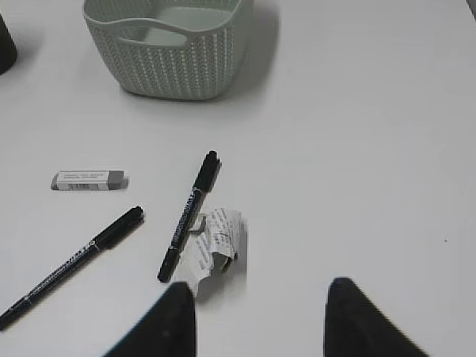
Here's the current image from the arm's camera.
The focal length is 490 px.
* **fingertips to the eraser seen at (67, 179):** 364 mm
* **L/R of the black pen seen at (107, 239) w.r.t. gripper:** left
* **the black pen seen at (107, 239) depth along approach from the jaw tips:** 258 mm
* **remaining stroke from fingertips to the basket seen at (169, 46):** 372 mm
* **required vertical TCP shift to the basket seen at (169, 46), wrist frame:** up by 28 mm
* **the basket seen at (169, 46) left/right from fingers:** left by 77 mm
